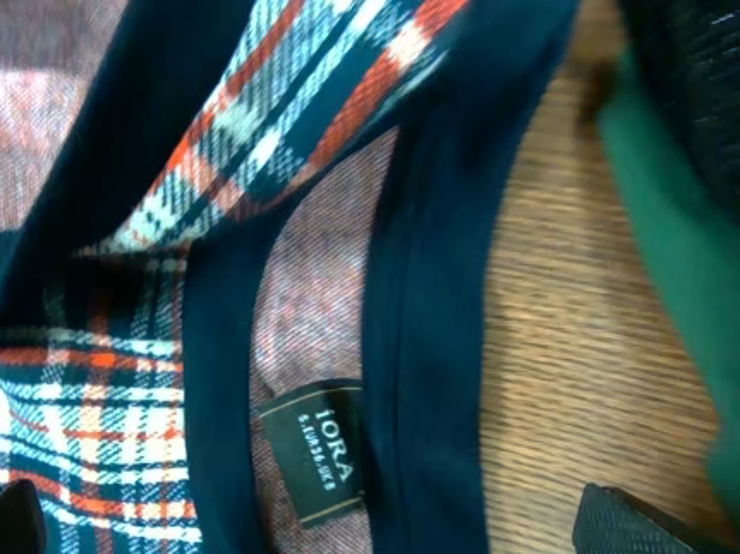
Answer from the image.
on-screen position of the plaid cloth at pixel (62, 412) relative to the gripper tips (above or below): above
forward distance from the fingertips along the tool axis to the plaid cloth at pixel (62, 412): 43 mm
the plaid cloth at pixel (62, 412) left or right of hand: left
